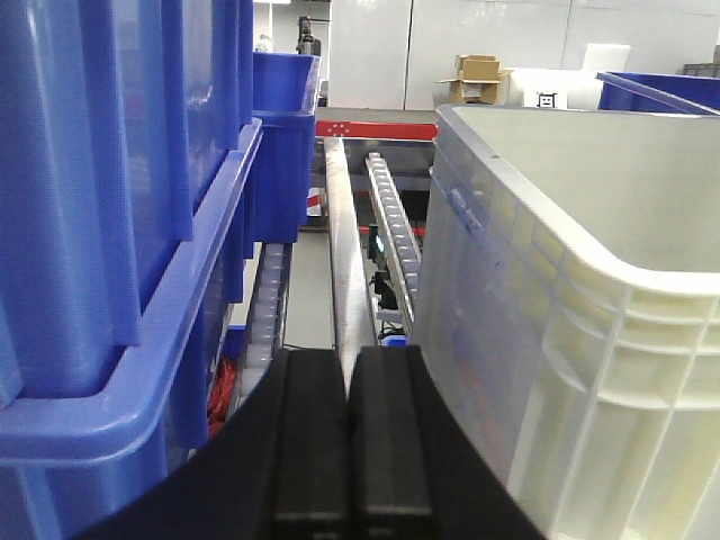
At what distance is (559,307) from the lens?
0.233 meters

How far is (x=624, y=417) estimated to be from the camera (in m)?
0.232

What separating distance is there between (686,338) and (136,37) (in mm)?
252

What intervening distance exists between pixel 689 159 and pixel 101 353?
1.538 ft

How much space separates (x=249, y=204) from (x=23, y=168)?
0.440 metres

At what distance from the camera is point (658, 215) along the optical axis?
1.606ft

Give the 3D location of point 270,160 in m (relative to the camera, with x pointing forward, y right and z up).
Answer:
(0.666, -0.092, 0.102)

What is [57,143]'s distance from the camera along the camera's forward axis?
0.171 meters

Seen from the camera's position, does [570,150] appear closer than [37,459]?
No

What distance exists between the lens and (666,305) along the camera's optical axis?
0.203 meters

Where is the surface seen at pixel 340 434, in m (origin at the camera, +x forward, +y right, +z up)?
(0.090, -0.001, -0.030)

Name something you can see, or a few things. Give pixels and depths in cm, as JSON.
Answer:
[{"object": "roller track", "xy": [394, 225], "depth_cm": 79.4}]

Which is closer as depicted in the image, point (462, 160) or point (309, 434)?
point (309, 434)

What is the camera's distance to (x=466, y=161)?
0.355m

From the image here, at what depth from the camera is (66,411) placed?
19.1 cm

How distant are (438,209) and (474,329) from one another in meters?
0.114

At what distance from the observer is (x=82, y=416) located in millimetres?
190

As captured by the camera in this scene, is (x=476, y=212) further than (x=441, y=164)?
No
